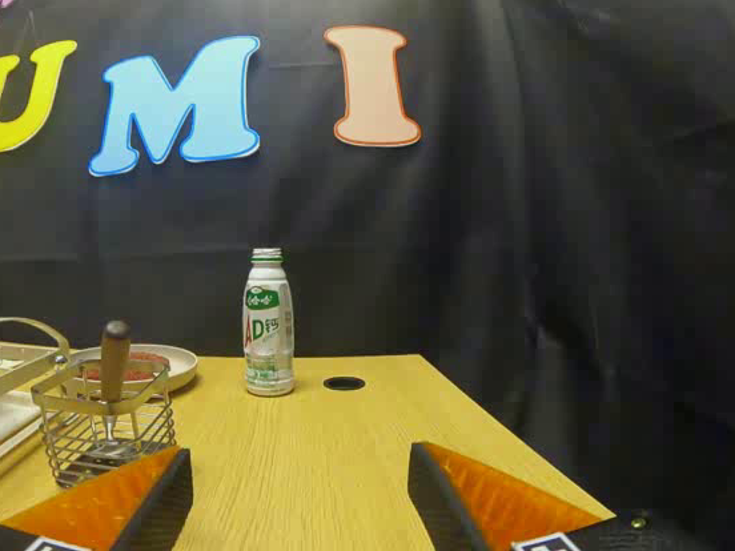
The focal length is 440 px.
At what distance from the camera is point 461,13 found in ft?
2.498

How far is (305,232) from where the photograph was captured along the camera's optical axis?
71.7 centimetres

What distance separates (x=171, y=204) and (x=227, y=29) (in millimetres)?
421

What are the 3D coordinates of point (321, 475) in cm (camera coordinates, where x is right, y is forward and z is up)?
(-2.9, 29.1, -17.0)

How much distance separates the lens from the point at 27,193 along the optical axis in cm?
66.3

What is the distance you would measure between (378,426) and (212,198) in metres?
0.515

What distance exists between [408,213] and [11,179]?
804mm

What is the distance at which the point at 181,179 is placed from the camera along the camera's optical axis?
69.3cm

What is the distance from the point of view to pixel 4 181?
0.651 metres

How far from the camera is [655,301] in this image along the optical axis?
1.740ft

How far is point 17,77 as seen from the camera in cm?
64.4

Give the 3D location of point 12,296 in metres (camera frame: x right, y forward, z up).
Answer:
(-0.704, 0.663, -0.046)

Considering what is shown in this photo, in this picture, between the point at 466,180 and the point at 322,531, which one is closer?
the point at 322,531

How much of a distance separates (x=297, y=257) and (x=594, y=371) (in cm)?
54.4

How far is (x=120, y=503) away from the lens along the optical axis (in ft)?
0.297

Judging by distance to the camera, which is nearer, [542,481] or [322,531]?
[322,531]

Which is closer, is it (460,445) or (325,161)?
(460,445)

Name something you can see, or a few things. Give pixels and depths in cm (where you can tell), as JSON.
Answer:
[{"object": "small wire basket", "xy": [101, 437]}, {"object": "shallow dish", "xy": [157, 365]}, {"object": "green-and-white bottle", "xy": [266, 324], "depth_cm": 48.2}]
